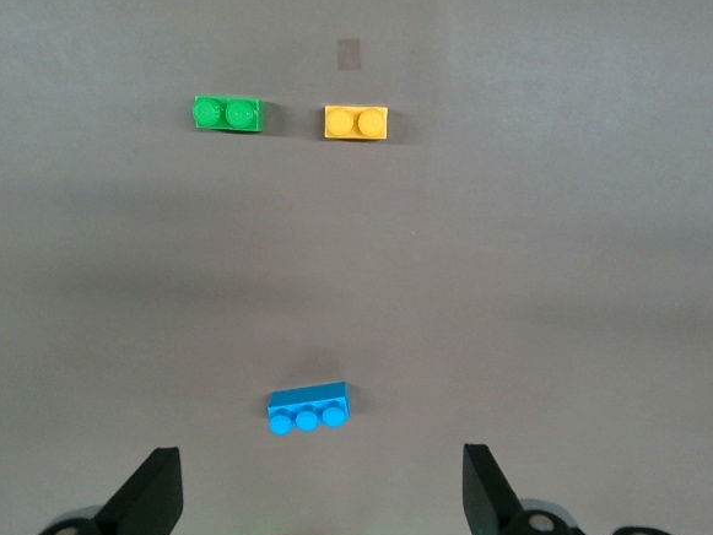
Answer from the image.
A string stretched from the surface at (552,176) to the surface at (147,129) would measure 44.9 centimetres.
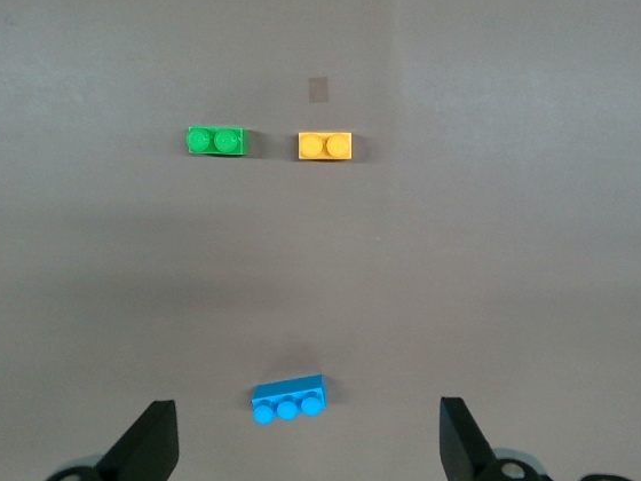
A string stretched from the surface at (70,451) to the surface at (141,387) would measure 15.1 centimetres.
